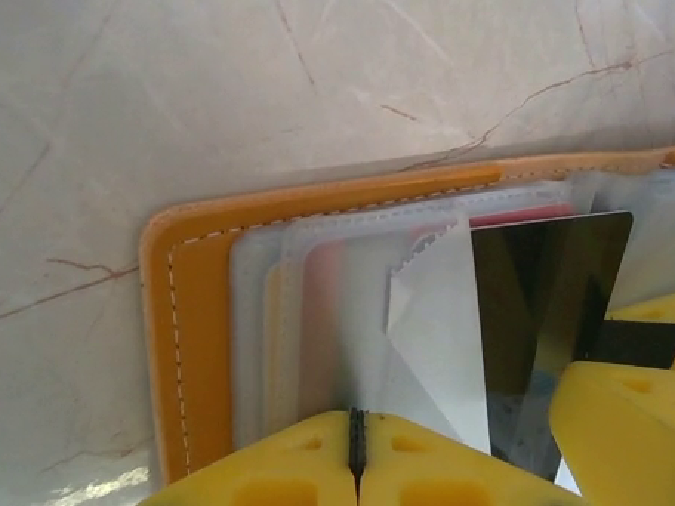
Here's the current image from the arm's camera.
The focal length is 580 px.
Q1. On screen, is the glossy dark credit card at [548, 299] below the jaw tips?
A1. No.

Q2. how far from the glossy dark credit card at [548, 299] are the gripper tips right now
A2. 4.5 centimeters.

